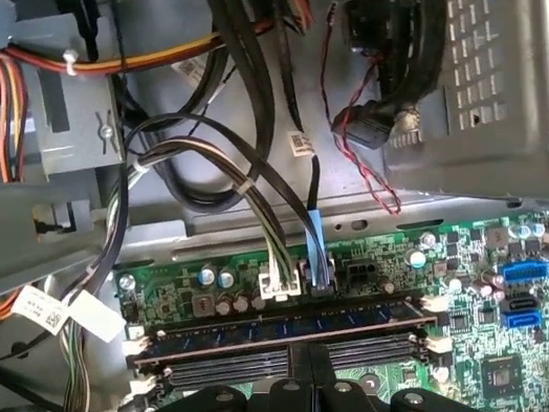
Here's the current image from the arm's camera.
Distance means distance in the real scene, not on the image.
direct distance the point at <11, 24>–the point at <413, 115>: 15.8cm
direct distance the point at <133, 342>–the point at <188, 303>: 3.2cm
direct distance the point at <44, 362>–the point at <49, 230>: 8.4cm
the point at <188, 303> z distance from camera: 21.4cm
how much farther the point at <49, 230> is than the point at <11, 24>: 3.3cm
